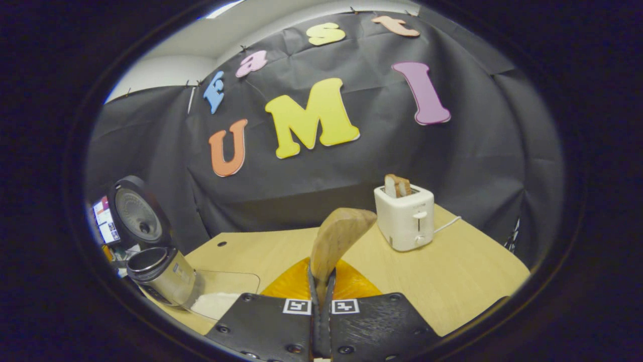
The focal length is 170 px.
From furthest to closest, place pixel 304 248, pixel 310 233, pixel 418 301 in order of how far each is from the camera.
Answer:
1. pixel 310 233
2. pixel 304 248
3. pixel 418 301

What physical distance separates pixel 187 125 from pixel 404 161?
4.618 feet

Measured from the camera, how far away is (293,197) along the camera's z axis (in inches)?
27.25

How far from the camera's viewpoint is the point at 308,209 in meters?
0.698

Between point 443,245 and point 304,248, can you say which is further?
point 304,248

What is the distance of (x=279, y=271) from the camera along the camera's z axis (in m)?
0.426

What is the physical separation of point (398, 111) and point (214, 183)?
3.252 ft

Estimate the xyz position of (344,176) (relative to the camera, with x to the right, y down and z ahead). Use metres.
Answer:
(0.093, -0.078, 0.603)

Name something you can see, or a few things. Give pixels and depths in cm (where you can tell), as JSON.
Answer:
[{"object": "white toaster", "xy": [404, 215], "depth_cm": 36.2}, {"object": "spoon", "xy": [337, 236], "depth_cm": 9.7}, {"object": "cooker", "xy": [157, 274]}, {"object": "wooden table", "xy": [452, 281]}]

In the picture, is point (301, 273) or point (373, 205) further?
point (373, 205)

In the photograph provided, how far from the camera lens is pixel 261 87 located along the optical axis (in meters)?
0.622

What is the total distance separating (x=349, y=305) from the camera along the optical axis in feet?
0.214

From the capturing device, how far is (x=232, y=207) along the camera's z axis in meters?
0.828

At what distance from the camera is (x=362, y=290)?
83 millimetres

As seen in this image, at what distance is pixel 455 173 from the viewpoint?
0.483 meters

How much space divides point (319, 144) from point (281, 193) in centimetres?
28.8

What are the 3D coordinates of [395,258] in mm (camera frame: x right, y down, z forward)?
(198, 185, 371)

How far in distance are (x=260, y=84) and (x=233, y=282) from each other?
3.139ft
